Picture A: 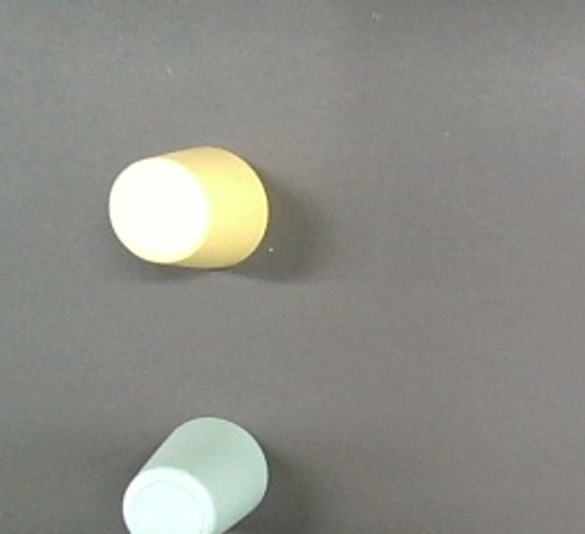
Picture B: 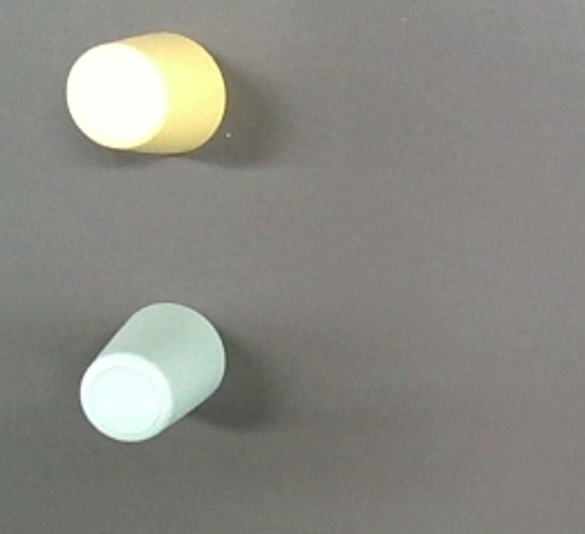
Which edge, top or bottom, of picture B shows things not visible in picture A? Bottom.
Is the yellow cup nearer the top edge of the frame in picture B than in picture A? Yes.
